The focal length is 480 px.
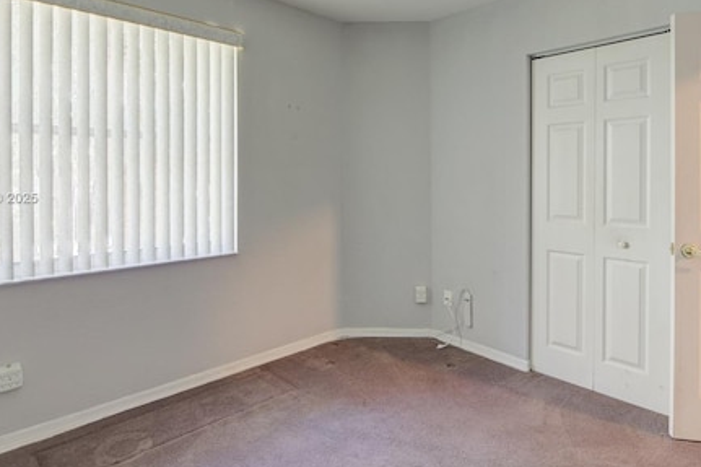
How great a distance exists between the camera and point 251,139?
10.4 ft

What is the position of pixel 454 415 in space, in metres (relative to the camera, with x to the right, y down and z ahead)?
(0.56, 0.98, 2.67)

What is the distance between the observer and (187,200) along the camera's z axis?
288cm

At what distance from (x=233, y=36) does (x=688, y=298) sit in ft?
9.55

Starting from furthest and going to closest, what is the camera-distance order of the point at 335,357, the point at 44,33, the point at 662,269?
the point at 335,357, the point at 662,269, the point at 44,33

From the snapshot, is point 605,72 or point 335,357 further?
point 335,357

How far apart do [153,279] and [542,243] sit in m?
2.44

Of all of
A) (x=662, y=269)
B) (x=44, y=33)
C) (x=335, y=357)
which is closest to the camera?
(x=44, y=33)

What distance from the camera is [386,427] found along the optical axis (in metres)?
2.55

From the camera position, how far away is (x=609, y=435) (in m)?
2.47

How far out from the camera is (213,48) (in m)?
2.92

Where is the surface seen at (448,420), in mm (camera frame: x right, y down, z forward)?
(516, 981, 2616)

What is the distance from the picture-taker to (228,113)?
9.94ft

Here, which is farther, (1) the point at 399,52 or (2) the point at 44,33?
(1) the point at 399,52

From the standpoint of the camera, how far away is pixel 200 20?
2.82 m

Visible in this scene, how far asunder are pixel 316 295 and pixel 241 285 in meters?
0.69

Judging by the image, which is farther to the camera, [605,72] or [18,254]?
[605,72]

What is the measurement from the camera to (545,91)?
10.1ft

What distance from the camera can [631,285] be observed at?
2.78m

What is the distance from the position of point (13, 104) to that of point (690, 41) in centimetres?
320

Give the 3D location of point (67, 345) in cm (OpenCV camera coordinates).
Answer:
(-142, 56, 245)

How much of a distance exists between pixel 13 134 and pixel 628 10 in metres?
3.24

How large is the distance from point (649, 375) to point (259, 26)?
10.4 feet
